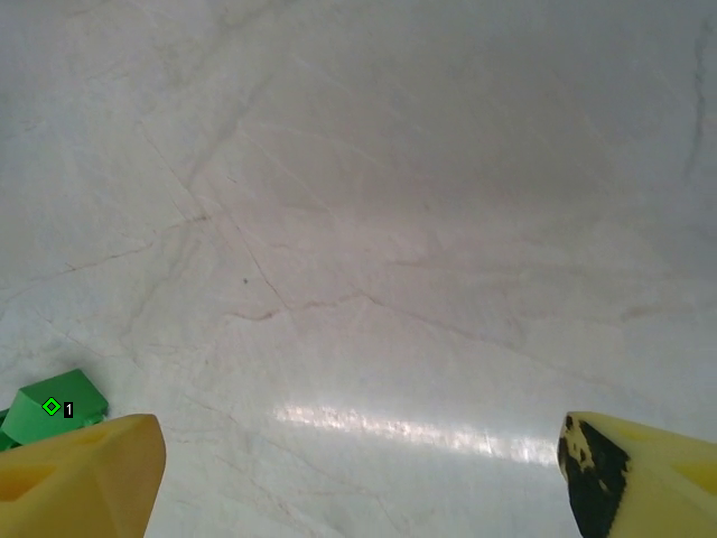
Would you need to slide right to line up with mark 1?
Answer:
no
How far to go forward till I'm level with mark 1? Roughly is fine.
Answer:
For the fingertips to be even with mark 1, the arm must advance 100 millimetres.
